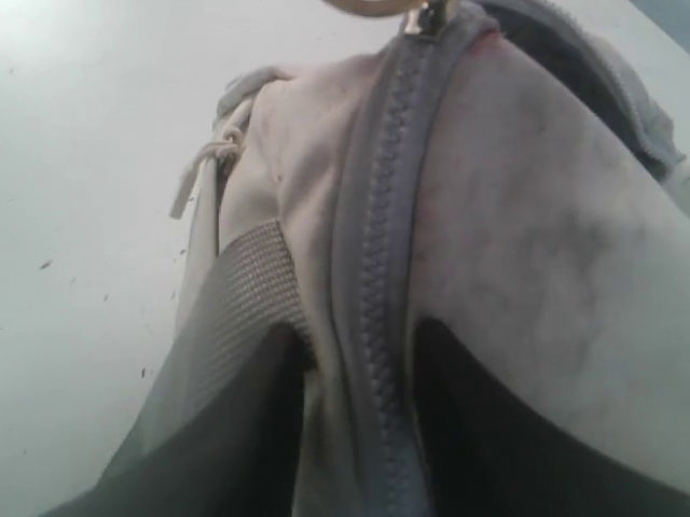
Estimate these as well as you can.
(1) What's the as-the-crow-flies distance from the spot at [569, 362] to the grey zipper seen at [378, 249]?
a: 3.3 cm
b: 5.3 cm
Solution: b: 5.3 cm
(2) Could you work out the distance between the grey webbing strap seen at [243, 279] and the spot at [246, 381]?
a: 0.7 cm
b: 1.4 cm
c: 2.8 cm
Solution: c: 2.8 cm
(3) What's the camera's distance to the grey zipper seen at [378, 249]?
a: 2.8 cm
b: 10.1 cm
c: 5.4 cm
d: 19.0 cm
Solution: b: 10.1 cm
